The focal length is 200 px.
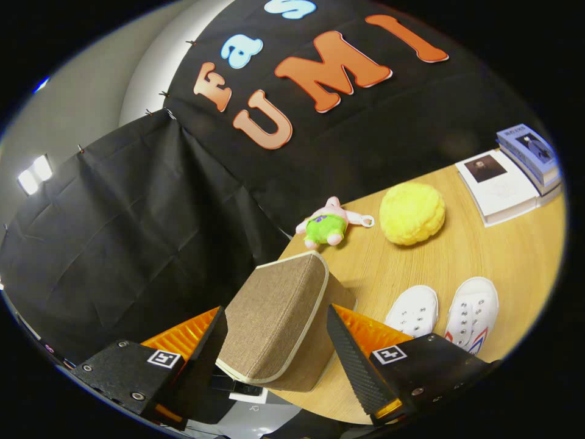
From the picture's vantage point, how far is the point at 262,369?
0.588 feet

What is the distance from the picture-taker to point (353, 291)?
40.7 cm

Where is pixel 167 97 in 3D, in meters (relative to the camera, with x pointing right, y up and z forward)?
(-0.907, 1.079, 1.007)

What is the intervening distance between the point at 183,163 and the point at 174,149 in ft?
0.504

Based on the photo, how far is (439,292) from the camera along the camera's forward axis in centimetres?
25.5

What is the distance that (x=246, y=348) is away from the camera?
0.217 metres

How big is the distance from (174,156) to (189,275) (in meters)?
0.803

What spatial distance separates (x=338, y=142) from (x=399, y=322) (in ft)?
2.422

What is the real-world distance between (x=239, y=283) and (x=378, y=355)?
1.070 meters

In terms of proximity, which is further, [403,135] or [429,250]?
[403,135]

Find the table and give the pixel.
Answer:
(496, 256)

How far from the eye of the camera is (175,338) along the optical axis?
0.261 feet

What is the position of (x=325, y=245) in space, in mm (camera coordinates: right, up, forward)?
(113, -99, 664)

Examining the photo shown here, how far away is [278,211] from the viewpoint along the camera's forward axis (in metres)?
1.228

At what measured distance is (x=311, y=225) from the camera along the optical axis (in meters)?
0.624

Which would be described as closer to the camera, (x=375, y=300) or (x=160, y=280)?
(x=375, y=300)

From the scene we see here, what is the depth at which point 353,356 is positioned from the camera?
0.251ft

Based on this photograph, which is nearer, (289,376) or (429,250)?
(289,376)

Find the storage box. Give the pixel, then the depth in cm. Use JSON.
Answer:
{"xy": [276, 317], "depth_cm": 24.5}
